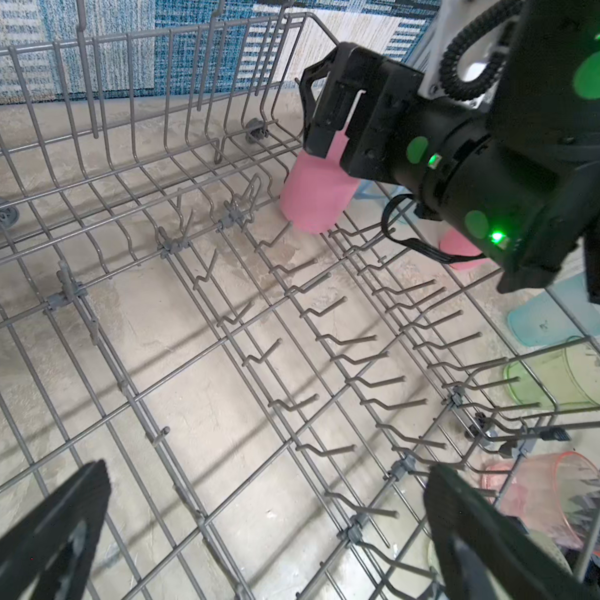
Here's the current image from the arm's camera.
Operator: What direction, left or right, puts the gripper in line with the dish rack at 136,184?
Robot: Left
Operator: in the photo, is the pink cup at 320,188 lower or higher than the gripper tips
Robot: Higher
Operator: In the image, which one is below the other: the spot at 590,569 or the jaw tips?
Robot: The spot at 590,569
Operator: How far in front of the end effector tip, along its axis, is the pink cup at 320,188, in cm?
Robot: Approximately 28.3 cm
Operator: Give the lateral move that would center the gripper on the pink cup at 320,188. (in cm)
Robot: Right 5.9 cm
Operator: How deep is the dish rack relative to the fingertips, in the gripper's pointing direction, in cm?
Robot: Approximately 35.6 cm
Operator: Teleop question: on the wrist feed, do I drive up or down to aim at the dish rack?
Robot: Up
